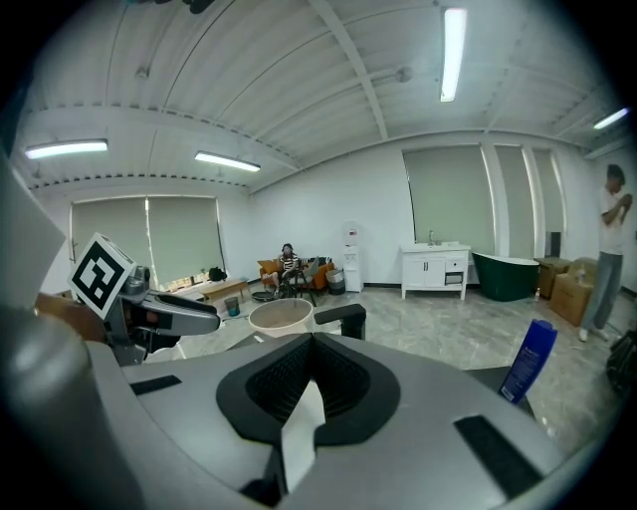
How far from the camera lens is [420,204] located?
213.7 cm

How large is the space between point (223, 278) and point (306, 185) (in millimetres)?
2891

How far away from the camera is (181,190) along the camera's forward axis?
2.450 m

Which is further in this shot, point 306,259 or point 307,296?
point 306,259

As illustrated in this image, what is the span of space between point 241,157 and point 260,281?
310.7cm

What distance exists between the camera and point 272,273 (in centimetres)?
317.7

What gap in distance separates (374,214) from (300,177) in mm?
1812

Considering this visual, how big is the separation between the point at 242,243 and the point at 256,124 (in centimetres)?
286.5

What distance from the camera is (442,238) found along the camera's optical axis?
205.3 centimetres

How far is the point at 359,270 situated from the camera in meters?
2.527

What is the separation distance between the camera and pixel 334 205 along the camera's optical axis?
282.3 centimetres

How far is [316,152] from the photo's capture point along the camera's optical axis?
102.57 inches

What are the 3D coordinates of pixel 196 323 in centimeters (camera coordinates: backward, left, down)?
(-13.8, 13.7, 7.3)

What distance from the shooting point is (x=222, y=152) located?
6.616 ft

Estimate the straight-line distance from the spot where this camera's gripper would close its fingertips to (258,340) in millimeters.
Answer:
463

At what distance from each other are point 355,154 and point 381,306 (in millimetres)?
2654

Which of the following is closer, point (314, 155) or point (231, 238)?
point (314, 155)

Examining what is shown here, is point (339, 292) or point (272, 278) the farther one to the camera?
point (272, 278)

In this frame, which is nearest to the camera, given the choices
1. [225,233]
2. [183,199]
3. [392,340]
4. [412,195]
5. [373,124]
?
[392,340]

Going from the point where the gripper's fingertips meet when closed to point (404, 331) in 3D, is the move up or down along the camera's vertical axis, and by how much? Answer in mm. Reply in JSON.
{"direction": "down", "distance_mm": 711}

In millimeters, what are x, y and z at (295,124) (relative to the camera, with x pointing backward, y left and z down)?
(-1722, 300, -1939)

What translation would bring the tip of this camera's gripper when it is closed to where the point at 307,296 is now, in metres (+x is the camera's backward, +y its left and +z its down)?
(-2.559, 0.156, 0.614)

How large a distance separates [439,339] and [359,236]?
1.998 metres

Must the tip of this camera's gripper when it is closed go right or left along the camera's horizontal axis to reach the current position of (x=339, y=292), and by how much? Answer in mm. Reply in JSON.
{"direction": "right", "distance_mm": 424}

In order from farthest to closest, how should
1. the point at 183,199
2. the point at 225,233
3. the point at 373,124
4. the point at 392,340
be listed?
the point at 225,233 > the point at 183,199 > the point at 373,124 > the point at 392,340

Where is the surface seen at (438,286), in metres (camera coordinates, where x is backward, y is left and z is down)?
(-1.805, -1.759, 0.389)

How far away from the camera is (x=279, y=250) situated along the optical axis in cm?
372.8
